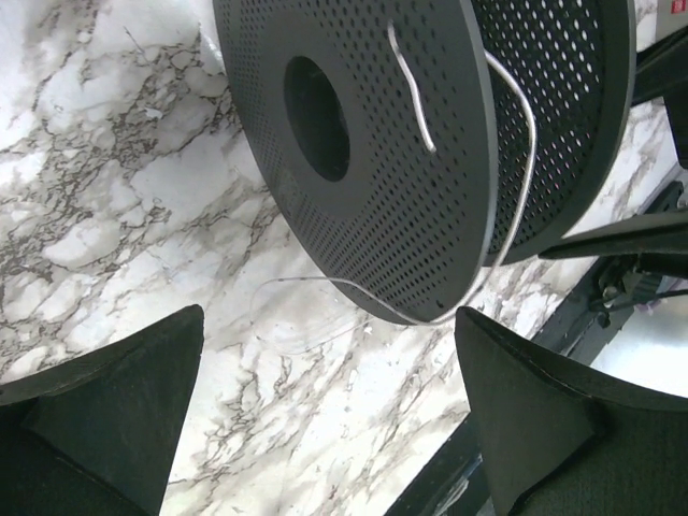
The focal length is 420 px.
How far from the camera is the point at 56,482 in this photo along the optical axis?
7.4cm

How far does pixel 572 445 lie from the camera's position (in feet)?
0.235

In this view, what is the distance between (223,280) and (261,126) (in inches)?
4.21

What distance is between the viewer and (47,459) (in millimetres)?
71

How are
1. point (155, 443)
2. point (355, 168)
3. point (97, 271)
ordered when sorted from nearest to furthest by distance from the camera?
point (155, 443)
point (355, 168)
point (97, 271)

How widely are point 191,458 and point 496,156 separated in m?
0.296

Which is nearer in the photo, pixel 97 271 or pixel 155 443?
pixel 155 443

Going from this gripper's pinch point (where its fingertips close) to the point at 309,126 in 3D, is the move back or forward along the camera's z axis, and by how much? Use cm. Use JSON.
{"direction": "forward", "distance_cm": 4.7}

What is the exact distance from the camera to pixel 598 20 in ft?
0.454

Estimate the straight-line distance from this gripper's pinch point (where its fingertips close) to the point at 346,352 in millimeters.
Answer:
207

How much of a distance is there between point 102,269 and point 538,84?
24.4cm

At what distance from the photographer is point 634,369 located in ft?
2.005

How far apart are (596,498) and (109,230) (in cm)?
25.7

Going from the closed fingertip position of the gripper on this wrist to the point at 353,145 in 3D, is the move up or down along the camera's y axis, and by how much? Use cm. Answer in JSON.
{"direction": "up", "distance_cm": 6.3}

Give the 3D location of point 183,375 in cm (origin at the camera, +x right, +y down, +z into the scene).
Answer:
(-5.1, 3.5, 12.9)

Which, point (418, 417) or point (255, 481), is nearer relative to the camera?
point (255, 481)

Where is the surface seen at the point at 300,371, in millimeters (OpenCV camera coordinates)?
(-37, 85, 330)

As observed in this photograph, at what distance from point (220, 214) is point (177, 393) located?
0.551 feet

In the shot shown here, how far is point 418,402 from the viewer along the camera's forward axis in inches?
15.93

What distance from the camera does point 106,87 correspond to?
22.8 centimetres

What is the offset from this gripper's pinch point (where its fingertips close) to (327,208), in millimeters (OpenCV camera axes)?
(-3, -46, 55)

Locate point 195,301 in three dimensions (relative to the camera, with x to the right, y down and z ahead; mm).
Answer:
(-101, 25, 277)

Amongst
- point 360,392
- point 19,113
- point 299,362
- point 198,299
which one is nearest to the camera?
point 19,113

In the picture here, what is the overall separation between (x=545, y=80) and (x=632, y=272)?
485 mm

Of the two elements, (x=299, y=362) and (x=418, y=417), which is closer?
(x=299, y=362)

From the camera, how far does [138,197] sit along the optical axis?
0.247 m

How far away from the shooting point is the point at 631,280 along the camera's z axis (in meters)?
0.534
